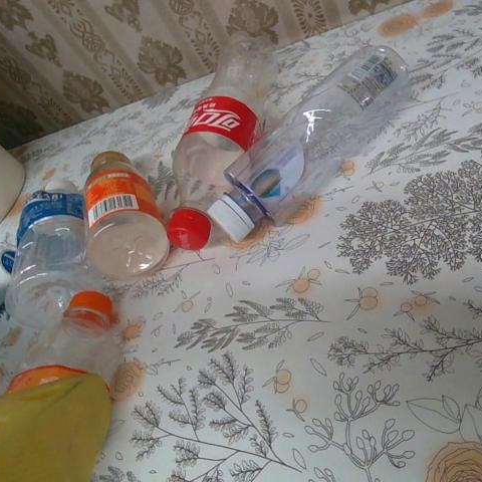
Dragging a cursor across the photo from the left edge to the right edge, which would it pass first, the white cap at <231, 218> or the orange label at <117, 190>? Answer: The orange label
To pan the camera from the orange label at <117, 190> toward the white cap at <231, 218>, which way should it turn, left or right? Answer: Right
